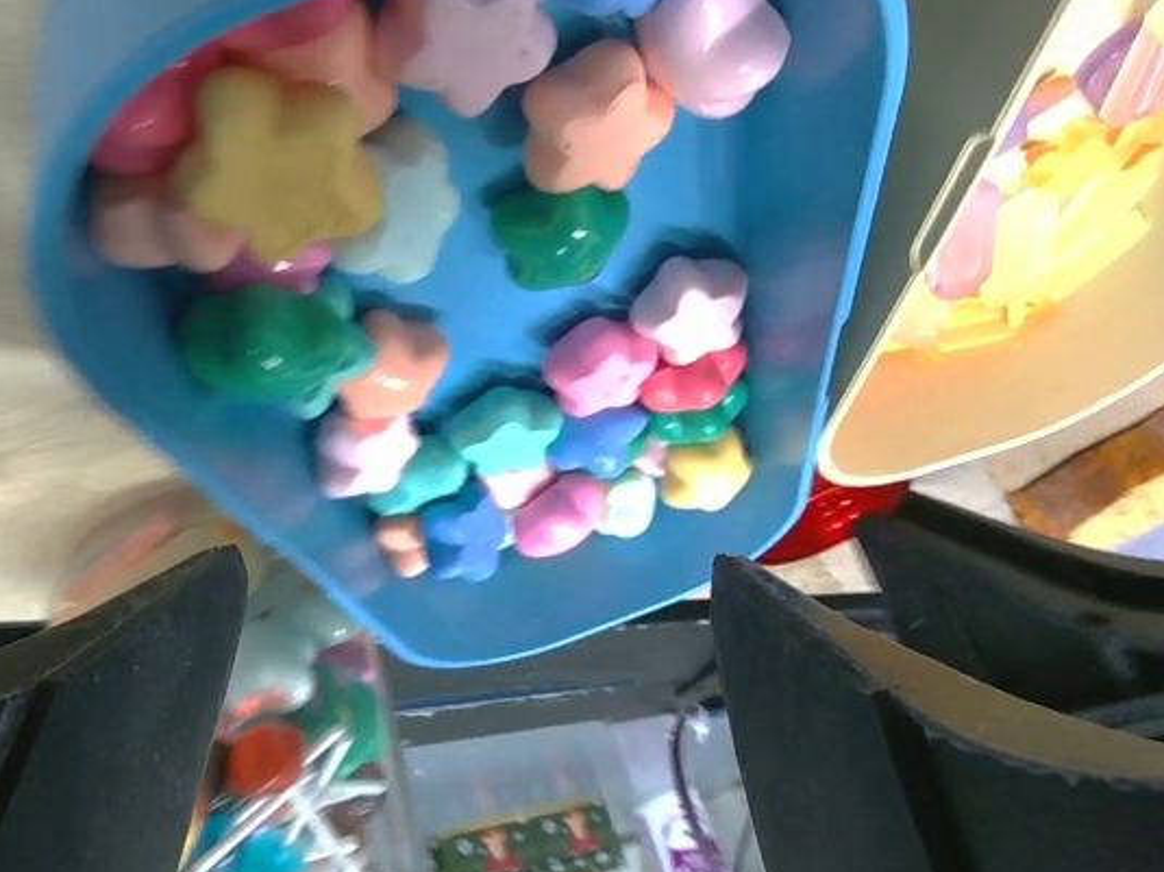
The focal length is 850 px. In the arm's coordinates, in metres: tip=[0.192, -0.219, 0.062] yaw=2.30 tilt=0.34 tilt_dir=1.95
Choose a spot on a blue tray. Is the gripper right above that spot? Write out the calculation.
Blue tray: at (777, 181)
Where the gripper would land: (418, 420)
Offset right in the picture: about 0.062 m
Offset up in the picture: about 0.047 m
Picture right, in the arm's axes = (cos(yaw), sin(yaw)) = (cos(2.30), sin(2.30)) = (-0.666, 0.746)
Picture up, in the arm's axes = (-sin(yaw), cos(yaw)) = (-0.746, -0.666)
Move = offset right * picture right + offset up * picture up = 0.062 * (-0.666, 0.746) + 0.047 * (-0.746, -0.666) = (-0.076, 0.015) m
Goal = tip + move = (0.192, -0.219) + (-0.076, 0.015) = (0.116, -0.204) m
Distance to move = sqrt((-0.076)^2 + 0.015^2) = 0.077 m
Lined up (within 0.02 m)? 0.077 >= 0.02, so no
